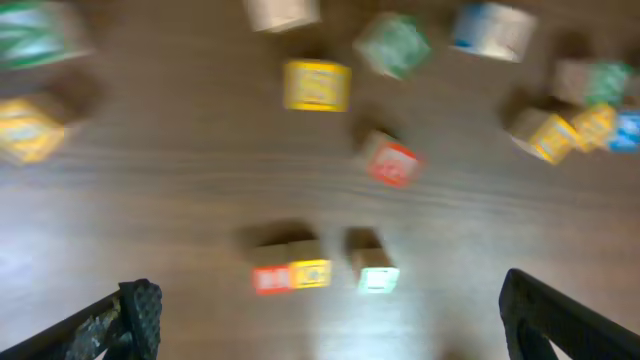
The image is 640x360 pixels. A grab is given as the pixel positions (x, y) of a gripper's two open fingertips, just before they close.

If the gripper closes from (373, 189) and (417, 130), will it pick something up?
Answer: Yes

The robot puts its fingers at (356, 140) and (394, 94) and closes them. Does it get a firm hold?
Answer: No

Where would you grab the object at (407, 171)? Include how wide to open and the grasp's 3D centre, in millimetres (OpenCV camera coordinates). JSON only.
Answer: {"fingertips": [[369, 187], [403, 119]], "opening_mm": 64, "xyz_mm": [55, -22, 272]}

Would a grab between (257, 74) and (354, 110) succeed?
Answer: Yes

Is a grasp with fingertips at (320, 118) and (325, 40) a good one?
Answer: Yes

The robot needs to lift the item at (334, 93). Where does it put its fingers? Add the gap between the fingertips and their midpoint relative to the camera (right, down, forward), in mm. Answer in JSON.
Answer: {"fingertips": [[272, 81], [349, 81]], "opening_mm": 56, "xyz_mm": [-6, -72, 236]}

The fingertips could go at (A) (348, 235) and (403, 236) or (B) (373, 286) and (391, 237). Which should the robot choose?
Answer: B

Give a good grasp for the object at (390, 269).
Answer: [[342, 262], [396, 261]]

